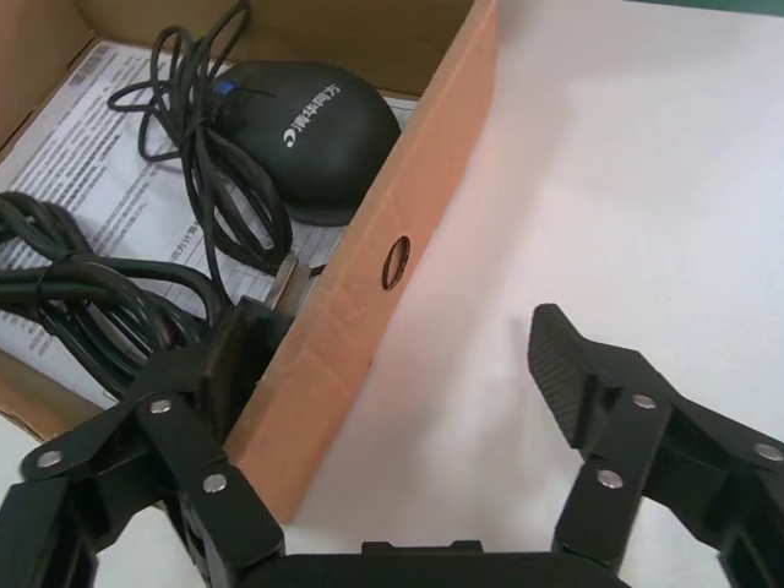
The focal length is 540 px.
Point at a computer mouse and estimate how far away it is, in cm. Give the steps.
Position in the image: (309, 119)
Edges: (263, 166), (362, 80)
Size in the image = √((362 − 263)² + (166 − 80)²) = 131 px
Real size ≈ 4.9 cm
Depth = focal length × real size / size in the image = 540 × 4.9 / 131 = 20.2 cm
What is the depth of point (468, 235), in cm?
20.8
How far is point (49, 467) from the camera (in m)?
0.09
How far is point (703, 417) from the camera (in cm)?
10.3
